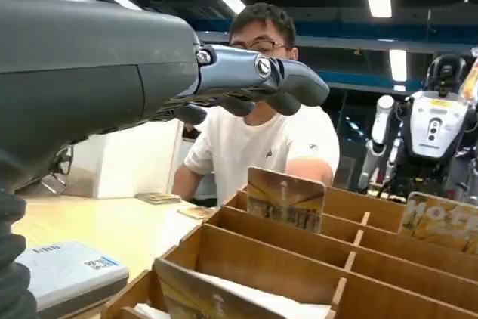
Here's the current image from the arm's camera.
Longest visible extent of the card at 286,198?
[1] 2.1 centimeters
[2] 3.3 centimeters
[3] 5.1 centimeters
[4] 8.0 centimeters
3

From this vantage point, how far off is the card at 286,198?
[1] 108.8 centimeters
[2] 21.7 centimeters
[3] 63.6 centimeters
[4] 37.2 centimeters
2

